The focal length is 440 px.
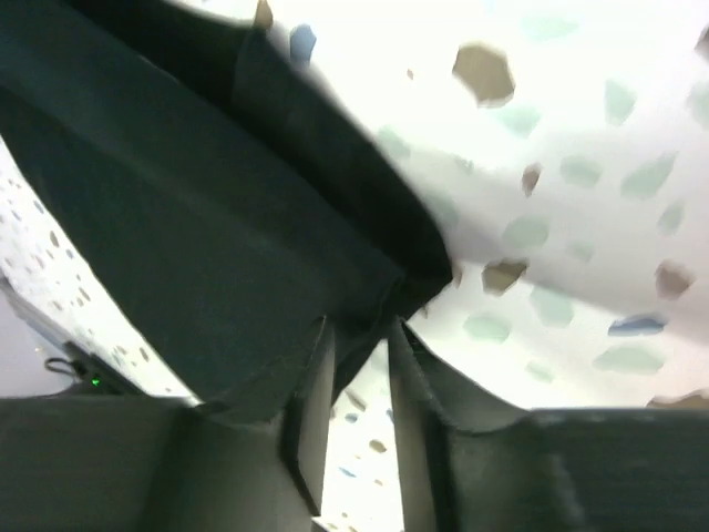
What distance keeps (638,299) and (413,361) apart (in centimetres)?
8.6

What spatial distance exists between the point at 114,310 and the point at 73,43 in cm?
30.3

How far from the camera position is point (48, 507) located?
0.095ft

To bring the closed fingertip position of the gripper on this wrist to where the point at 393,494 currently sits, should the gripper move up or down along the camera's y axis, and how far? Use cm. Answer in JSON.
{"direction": "down", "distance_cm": 13.5}

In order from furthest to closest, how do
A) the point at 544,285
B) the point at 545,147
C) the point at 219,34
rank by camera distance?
the point at 219,34, the point at 544,285, the point at 545,147

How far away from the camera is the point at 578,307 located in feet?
0.493

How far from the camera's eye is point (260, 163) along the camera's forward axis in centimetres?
18.1

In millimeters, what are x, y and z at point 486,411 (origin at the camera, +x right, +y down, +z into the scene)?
(20, 23, 71)

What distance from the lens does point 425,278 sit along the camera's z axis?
174mm

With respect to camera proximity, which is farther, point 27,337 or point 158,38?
point 27,337

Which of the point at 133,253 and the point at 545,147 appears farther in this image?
the point at 133,253

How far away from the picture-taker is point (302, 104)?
16.9 centimetres

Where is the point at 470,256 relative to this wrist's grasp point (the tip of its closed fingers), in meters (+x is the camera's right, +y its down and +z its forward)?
(0.042, -0.024, 0.016)

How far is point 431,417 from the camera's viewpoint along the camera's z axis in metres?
0.065

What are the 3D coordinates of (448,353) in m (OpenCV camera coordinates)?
(0.038, 0.036, 0.198)

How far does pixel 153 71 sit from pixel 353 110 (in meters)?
0.096

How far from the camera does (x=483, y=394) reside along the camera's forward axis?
8.1cm

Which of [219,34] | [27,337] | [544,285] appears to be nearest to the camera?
[544,285]

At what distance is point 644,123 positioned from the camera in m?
0.113

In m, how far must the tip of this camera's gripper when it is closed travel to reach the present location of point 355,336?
0.043

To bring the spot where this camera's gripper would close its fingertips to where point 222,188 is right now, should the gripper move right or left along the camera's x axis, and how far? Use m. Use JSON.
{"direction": "left", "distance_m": 0.060}

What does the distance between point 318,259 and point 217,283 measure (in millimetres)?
100

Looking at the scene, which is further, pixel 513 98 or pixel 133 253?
pixel 133 253

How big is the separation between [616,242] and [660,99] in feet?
0.137

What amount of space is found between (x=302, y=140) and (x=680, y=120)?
4.89 inches

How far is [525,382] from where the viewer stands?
0.593 ft

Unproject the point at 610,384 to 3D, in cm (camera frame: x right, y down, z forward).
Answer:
(9.1, 4.1, 15.8)
